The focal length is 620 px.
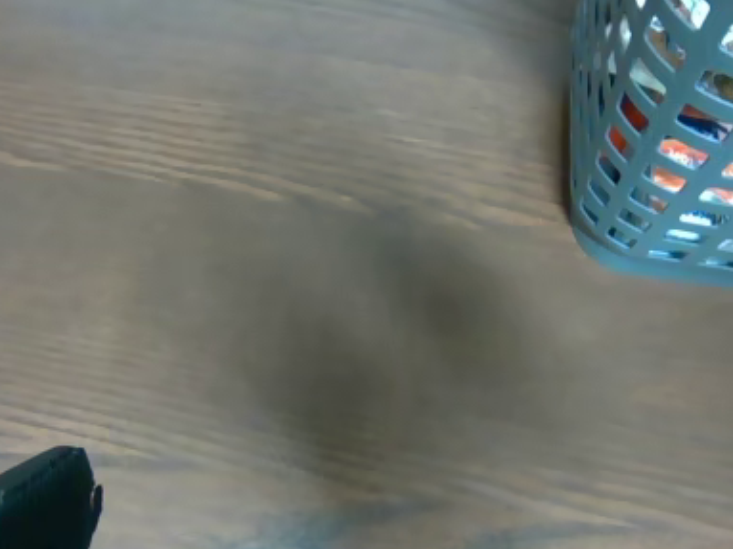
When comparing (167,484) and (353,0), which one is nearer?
(167,484)

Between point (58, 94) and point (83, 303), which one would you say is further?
point (58, 94)

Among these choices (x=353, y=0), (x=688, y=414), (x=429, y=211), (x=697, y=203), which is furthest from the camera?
(x=353, y=0)

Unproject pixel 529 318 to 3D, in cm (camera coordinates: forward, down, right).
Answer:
(39.8, 2.8, 10.5)

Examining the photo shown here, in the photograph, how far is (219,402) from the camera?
0.369m

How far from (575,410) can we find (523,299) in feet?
0.253

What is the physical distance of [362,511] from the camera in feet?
1.128

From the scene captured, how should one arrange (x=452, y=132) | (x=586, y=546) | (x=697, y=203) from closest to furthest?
(x=697, y=203)
(x=586, y=546)
(x=452, y=132)

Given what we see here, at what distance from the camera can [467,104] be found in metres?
0.481

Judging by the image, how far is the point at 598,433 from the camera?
365mm

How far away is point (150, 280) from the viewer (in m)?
0.405

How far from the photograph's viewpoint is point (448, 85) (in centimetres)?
48.9

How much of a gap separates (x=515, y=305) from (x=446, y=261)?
0.177 feet

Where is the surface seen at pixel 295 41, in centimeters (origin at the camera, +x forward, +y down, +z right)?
(50.7, -19.1, -5.8)

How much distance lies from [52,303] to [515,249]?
0.302 metres

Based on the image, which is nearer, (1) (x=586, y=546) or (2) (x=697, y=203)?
(2) (x=697, y=203)

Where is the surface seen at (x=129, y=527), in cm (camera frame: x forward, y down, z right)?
(33.8, 13.5, -12.7)

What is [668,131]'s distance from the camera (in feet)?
0.902

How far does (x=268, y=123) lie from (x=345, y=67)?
0.081 meters

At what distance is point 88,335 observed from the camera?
38.6 cm

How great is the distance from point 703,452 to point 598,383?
2.79 inches

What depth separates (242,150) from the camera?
0.454m

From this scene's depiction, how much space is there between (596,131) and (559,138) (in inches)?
5.35
